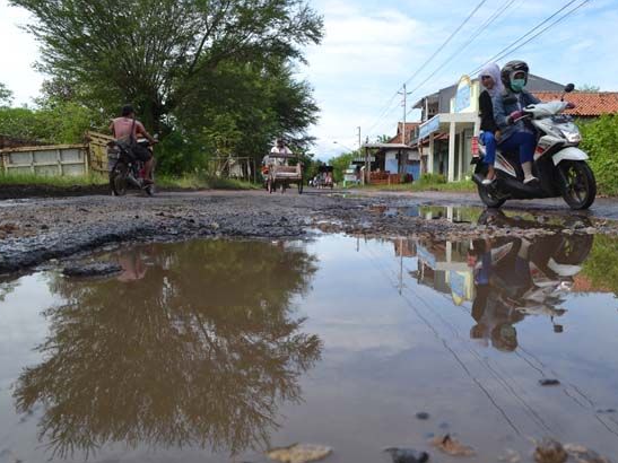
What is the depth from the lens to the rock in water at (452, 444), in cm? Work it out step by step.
Opposite edges: (437, 436), (469, 455)
Physical span across the line of sight ≈ 7.1 cm
Span in pixels = √((469 − 437)² + (455 − 436)²) = 37 px
Focal length ≈ 520 px
Distance = focal length × physical span ÷ span in pixels = 520 × 7.1 ÷ 37 = 99.8 cm
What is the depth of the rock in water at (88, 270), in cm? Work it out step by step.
Opposite edges: (61, 271), (121, 267)
Physical span across the line of sight ≈ 30.4 cm
Span in pixels = √((121 − 61)² + (271 − 267)²) = 60 px
Distance = focal length × physical span ÷ span in pixels = 520 × 30.4 ÷ 60 = 263.5 cm
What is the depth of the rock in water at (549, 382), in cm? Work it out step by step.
Opposite edges: (538, 382), (560, 382)
Physical span across the line of sight ≈ 5.3 cm
Span in pixels = 560 − 538 = 22 px
Distance = focal length × physical span ÷ span in pixels = 520 × 5.3 ÷ 22 = 125.3 cm
